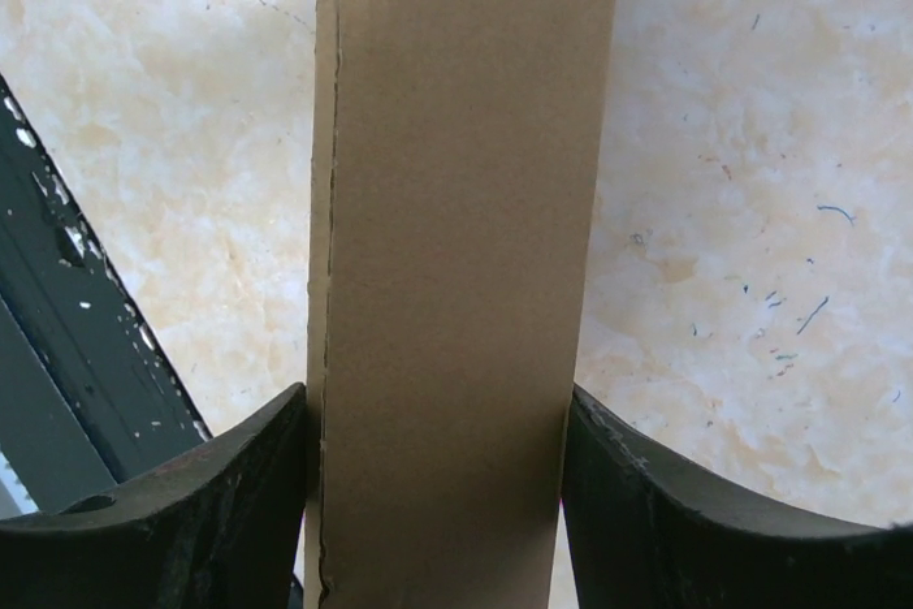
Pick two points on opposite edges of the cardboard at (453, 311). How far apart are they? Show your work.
True size ~ 6.0 cm
Edge pixels: (310, 307), (579, 315)
Size in pixels = sqrt((579 - 310)**2 + (315 - 307)**2) = 269 px
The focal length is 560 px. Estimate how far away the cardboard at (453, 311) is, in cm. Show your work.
Depth = focal length * true size / size in pixels = 560 * 6.0 / 269 = 12.5 cm
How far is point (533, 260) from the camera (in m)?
0.124
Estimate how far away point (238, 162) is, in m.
0.301
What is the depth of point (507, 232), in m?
0.122
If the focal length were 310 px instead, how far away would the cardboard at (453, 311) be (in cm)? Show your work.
Depth = focal length * true size / size in pixels = 310 * 6.0 / 269 = 6.9 cm
